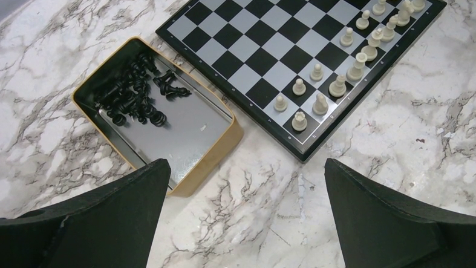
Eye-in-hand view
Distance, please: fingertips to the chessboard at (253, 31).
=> Approx. 258 millimetres
